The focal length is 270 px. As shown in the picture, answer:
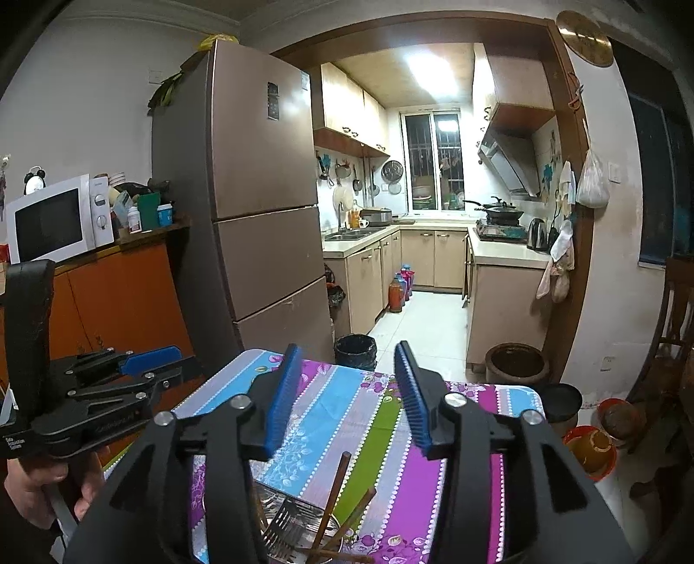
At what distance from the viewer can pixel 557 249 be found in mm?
993

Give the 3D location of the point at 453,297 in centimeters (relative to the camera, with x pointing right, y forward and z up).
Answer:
(117.8, 284.3, -11.3)

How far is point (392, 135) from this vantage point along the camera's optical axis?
9.761 ft

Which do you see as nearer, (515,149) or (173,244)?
(173,244)

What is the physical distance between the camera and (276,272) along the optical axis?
100.3 centimetres

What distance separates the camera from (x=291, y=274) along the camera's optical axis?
3.567 ft

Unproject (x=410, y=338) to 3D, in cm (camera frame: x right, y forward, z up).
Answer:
(51.4, 213.8, -42.4)

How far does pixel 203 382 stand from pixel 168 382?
1.05m

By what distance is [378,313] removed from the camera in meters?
2.39

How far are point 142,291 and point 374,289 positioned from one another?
5.803 ft

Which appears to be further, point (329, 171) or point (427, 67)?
point (329, 171)

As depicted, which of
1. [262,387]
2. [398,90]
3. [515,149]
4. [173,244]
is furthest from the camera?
[398,90]

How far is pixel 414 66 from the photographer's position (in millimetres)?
1667

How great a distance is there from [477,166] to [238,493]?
11.382 feet

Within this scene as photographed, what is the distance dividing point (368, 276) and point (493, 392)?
64.54 inches

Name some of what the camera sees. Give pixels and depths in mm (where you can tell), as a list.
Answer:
- table [511, 395]: 456 mm
- fridge [260, 208]: 893 mm
- metal fork-like utensil [283, 526]

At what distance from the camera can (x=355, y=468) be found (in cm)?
35.9

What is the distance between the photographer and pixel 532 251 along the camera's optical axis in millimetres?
1400
